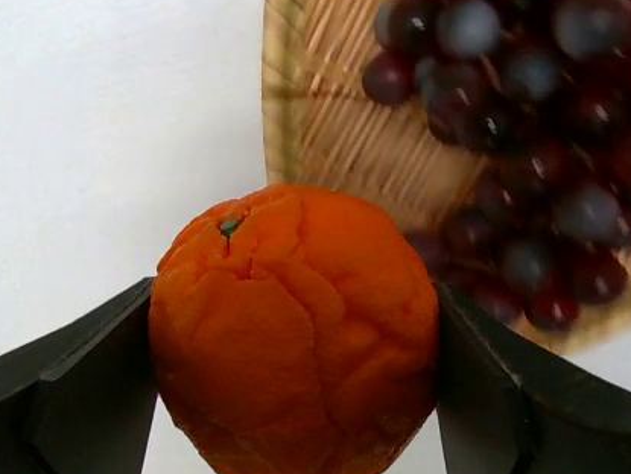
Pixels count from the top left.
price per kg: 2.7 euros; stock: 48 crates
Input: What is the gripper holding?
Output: It is holding a wrinkled orange citrus fruit between its dark fingers.
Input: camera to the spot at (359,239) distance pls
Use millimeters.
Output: Approx. 116 mm
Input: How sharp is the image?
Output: The image is fairly soft, with the background a little blurry.
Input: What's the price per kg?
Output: 2.7 euros
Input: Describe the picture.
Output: A dark gripper holds a wrinkled orange fruit above a white surface, beside a woven tray of dark red grapes.
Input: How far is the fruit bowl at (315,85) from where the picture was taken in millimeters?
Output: Approx. 228 mm
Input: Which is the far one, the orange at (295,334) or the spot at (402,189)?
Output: The spot at (402,189)
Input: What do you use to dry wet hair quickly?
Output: A hair dryer
